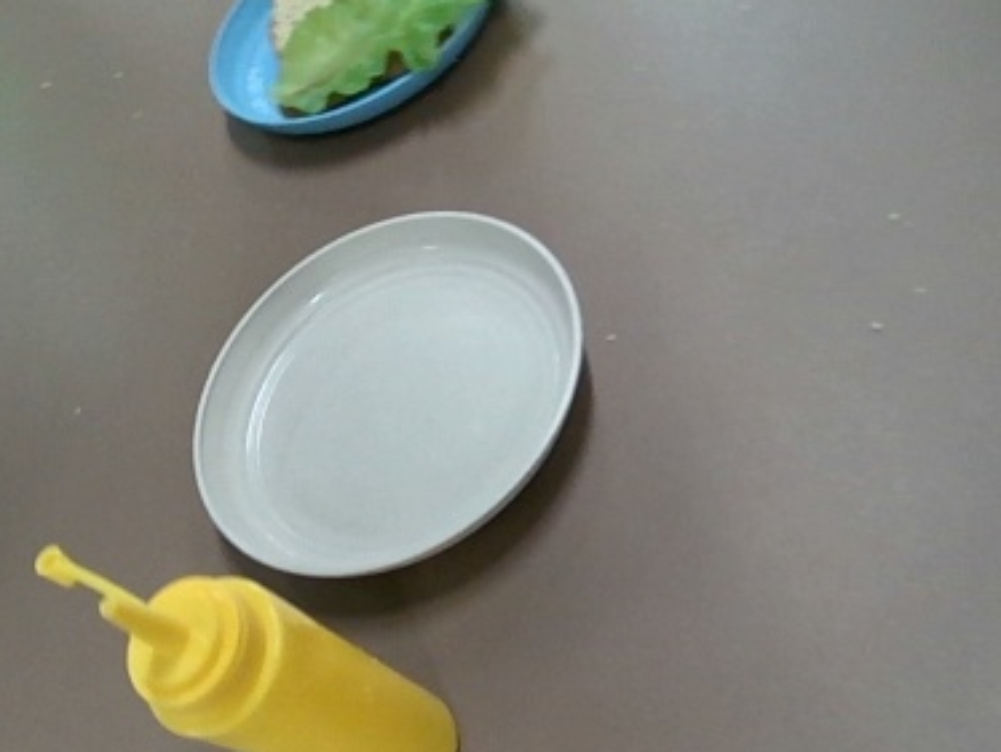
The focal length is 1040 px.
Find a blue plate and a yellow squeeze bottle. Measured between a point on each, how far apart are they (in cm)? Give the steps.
Blue plate: at (239, 65), depth ≈ 67.1 cm
Yellow squeeze bottle: at (228, 662), depth ≈ 28.4 cm
Offset in the image plane ≈ 33.0 cm
Depth offset = 67.1 - 28.4 = 38.7 cm
Total distance = √(offset in the image plane² + depth offset²) = √(33.0² + 38.7²) = 50.9 cm
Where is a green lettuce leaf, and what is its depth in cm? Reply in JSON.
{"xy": [400, 12], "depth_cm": 59.3}
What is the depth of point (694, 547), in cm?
41.4
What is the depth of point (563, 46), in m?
0.589
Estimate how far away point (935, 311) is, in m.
0.425
